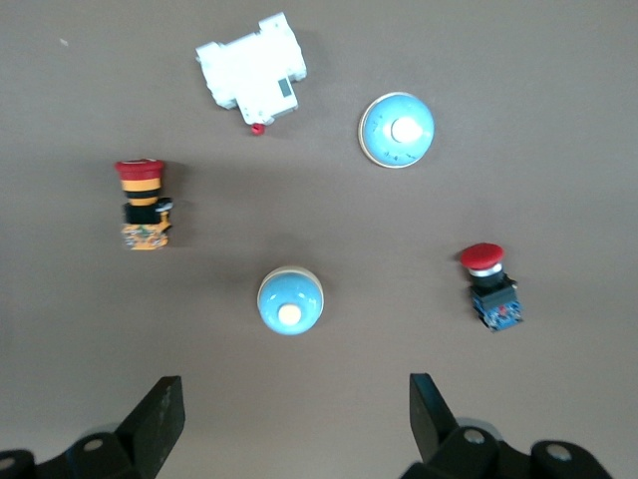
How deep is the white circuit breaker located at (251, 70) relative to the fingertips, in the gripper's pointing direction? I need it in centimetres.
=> 15.7 cm
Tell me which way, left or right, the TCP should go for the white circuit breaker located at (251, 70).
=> left
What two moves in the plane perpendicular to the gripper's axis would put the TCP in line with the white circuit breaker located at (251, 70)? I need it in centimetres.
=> left: 4.2 cm, up: 17.6 cm
